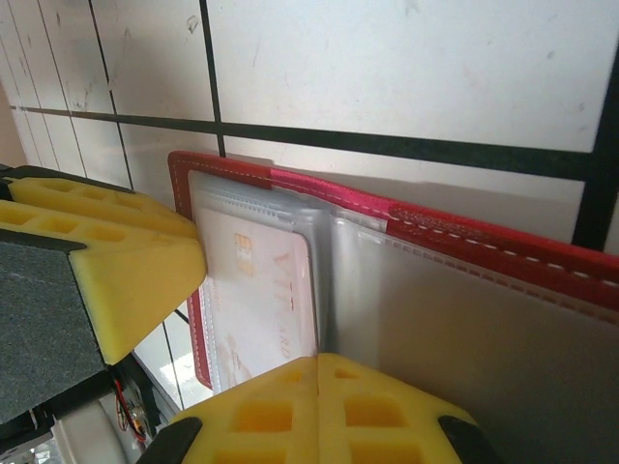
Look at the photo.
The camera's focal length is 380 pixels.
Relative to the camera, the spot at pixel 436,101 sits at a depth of 6.4 cm.
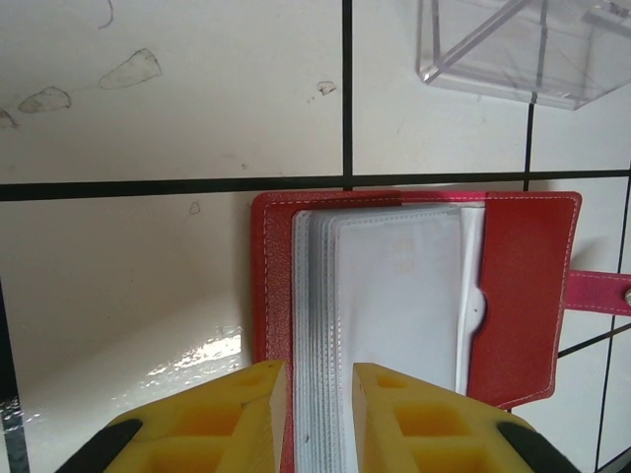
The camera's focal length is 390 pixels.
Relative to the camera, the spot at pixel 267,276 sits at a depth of 11.8 cm.
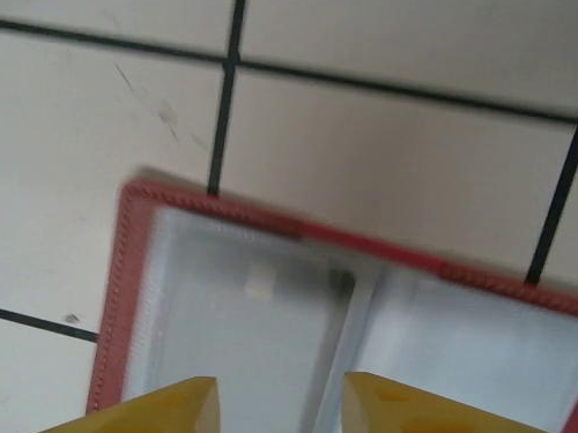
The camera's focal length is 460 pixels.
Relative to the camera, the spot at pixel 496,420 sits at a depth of 6.9 cm.
